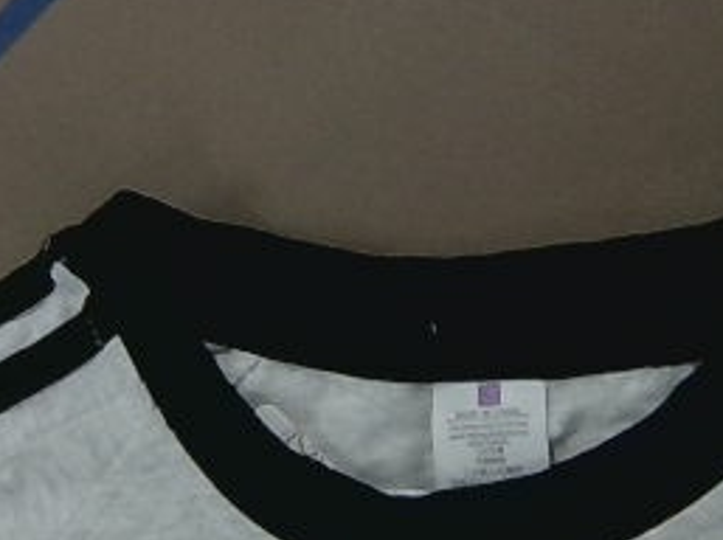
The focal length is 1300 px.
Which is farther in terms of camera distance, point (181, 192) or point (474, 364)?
point (181, 192)

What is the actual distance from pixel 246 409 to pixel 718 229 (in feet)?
0.38

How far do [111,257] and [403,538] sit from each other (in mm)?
99

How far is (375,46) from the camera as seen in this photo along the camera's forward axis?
30.8 cm

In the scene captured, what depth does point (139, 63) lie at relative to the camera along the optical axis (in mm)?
329

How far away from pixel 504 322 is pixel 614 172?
41 millimetres

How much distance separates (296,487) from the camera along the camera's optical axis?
11.88 inches

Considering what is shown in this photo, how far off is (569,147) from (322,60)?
6.5 cm

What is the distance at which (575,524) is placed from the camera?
0.28 m

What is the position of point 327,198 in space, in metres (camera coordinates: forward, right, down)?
(0.309, -0.008, -0.017)

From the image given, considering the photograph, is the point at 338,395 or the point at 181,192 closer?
the point at 338,395

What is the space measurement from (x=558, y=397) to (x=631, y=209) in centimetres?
4.5

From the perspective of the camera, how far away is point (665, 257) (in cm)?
27.9

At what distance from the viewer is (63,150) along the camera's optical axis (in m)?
0.34

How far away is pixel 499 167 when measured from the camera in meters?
0.30

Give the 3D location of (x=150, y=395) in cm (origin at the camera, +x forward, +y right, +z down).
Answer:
(31.5, -5.0, 3.0)

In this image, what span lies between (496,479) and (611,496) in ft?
0.08

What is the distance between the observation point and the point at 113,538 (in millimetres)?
316

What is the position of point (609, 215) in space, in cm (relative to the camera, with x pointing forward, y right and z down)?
(28.7, 5.5, -1.2)

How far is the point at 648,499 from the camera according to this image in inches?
10.89

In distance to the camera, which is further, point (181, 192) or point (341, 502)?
point (181, 192)
